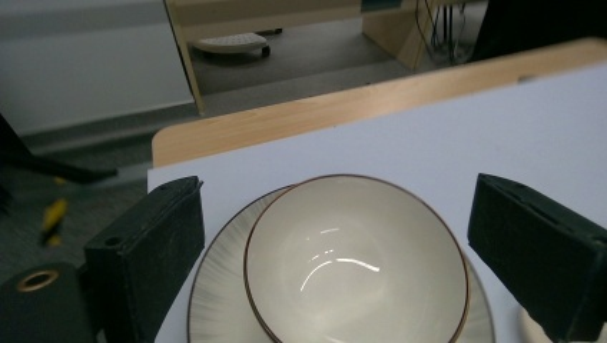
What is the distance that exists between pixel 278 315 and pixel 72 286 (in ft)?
0.55

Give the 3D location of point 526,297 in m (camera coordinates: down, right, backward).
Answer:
(0.031, 0.055, -0.076)

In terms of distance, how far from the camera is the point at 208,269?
0.20 metres

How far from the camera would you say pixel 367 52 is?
1.84 metres

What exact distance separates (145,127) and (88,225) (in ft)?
1.62

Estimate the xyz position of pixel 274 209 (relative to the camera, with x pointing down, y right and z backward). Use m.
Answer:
(0.027, -0.021, -0.224)

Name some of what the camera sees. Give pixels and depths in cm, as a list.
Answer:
- bowl (355, 259): 23.3 cm
- saucer (216, 283): 20.6 cm

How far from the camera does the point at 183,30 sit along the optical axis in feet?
3.84

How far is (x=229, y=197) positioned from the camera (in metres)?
0.28

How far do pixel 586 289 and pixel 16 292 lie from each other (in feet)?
0.35

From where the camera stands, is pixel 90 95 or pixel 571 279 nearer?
pixel 571 279

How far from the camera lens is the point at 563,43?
1066mm

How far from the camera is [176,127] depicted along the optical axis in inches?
15.19

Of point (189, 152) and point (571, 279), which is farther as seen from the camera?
point (189, 152)

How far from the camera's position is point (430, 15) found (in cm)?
147.5

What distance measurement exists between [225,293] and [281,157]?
151 mm

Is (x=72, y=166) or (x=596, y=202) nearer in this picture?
(x=596, y=202)

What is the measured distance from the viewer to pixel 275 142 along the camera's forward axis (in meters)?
0.34
